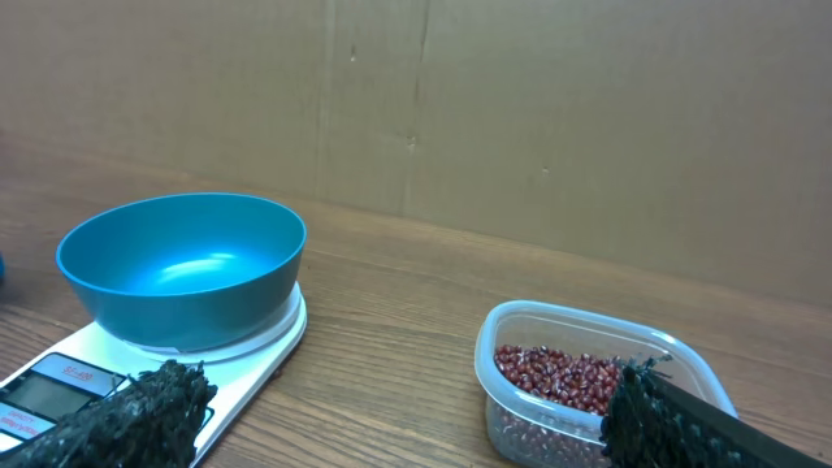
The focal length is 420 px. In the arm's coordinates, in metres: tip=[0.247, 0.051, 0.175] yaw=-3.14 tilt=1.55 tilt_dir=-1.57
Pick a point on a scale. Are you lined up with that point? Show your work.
Scale: pixel (70, 377)
Where the gripper would land, going straight down: below the picture
Gap right in the picture ≈ -0.218 m
Gap up in the picture ≈ 0.142 m
Picture right, in the arm's axes = (cos(yaw), sin(yaw)) = (cos(-3.14), sin(-3.14)) = (-1.000, -0.002)
Picture up, in the arm's axes = (-sin(yaw), cos(yaw)) = (0.002, -1.000)
Move = gap right · picture right + gap up · picture up = -0.218 · (-1.000, -0.002) + 0.142 · (0.002, -1.000) = (0.218, -0.142) m
Goal = tip + move = (0.247, 0.051) + (0.218, -0.142) = (0.465, -0.091) m
Length of the move = √(0.218² + (-0.142)²) = 0.260 m
Lined up (within 0.02 m)? 0.260 ≥ 0.02, so no
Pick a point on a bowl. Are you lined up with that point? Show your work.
Bowl: pixel (177, 264)
Where the gripper would land, going straight down: below the picture
Gap right in the picture ≈ -0.201 m
Gap up in the picture ≈ 0.258 m
Picture right, in the arm's axes = (cos(yaw), sin(yaw)) = (cos(-3.14), sin(-3.14)) = (-1.000, -0.002)
Picture up, in the arm's axes = (-sin(yaw), cos(yaw)) = (0.002, -1.000)
Move = gap right · picture right + gap up · picture up = -0.201 · (-1.000, -0.002) + 0.258 · (0.002, -1.000) = (0.202, -0.258) m
Goal = tip + move = (0.247, 0.051) + (0.202, -0.258) = (0.449, -0.207) m
Length of the move = √(0.202² + (-0.258)²) = 0.328 m
Lined up (within 0.02 m)? 0.328 ≥ 0.02, so no
